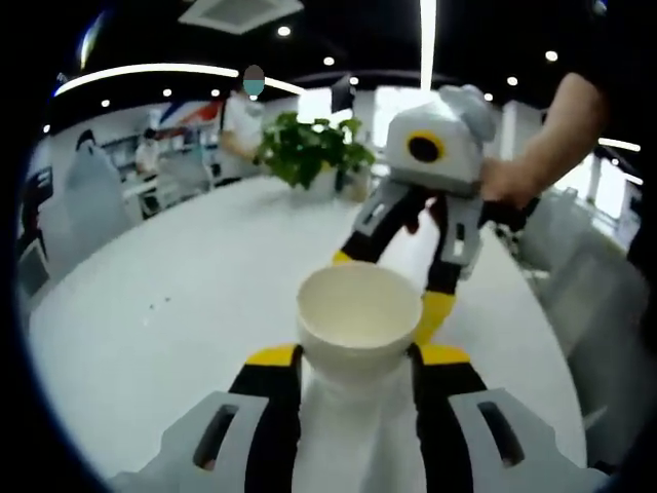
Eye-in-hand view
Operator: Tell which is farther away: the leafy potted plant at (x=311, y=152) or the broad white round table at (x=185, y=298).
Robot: the leafy potted plant
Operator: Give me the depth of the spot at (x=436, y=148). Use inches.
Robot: 5.0 inches
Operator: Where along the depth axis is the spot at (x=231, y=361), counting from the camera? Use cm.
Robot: 18.7 centimeters
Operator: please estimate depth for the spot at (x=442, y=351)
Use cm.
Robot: 9.5 centimeters
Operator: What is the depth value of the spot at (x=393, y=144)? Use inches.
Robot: 5.8 inches
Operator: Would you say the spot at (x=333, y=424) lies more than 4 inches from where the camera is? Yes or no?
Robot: yes
